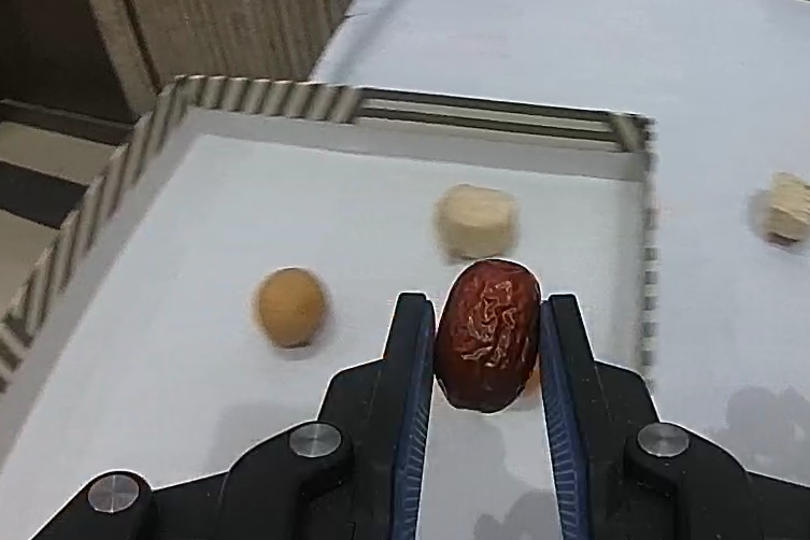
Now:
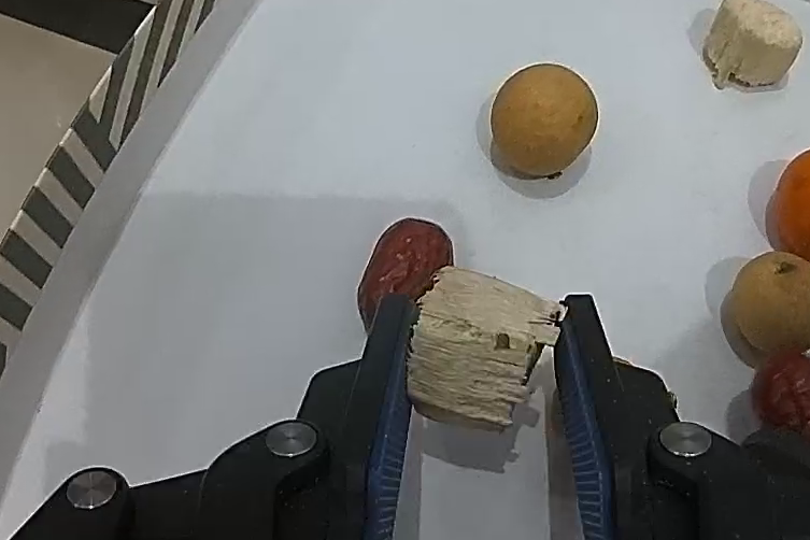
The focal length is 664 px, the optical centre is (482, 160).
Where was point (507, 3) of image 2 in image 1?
[295, 219]
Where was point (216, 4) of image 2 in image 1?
[98, 237]
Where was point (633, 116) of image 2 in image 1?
[370, 295]
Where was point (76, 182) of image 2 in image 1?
[7, 355]
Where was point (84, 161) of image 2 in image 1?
[11, 343]
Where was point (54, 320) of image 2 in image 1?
out of view
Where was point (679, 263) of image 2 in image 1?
hidden
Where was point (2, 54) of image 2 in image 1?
[7, 250]
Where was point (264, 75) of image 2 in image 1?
[131, 285]
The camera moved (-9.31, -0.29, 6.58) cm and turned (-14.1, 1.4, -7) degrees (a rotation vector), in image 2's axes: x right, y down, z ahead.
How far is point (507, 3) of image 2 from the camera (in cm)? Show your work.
In image 1: (295, 219)
Lens distortion: small
Without the rotation = (295, 219) rotated by (14.1, -1.4, 7) degrees = (279, 30)
Disparity in x = 279 - 507 = -228 px
Pixels from centre = 279 - 482 = -203 px
Depth = (focal length * move right - pixels from centre * move ahead) / disparity = (664 * (-9.31) - (-203) * 6.58) / (-228) = (-6181.84 - (-1335.74)) / (-228) = -4846.1 / (-228) = 21.3 cm
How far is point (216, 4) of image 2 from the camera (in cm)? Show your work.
In image 1: (98, 237)
Lens distortion: too large to triangulate
Depth ~ 17.5 cm
